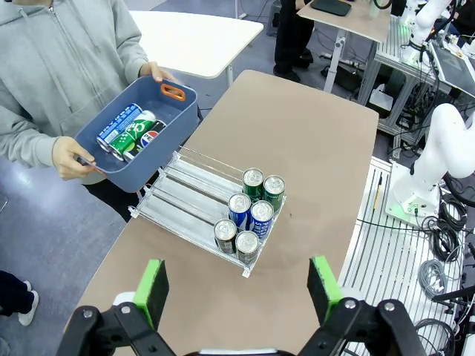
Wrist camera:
<question>Is the width of the green can at (x=274, y=185) above 9 cm?</question>
<answer>No</answer>
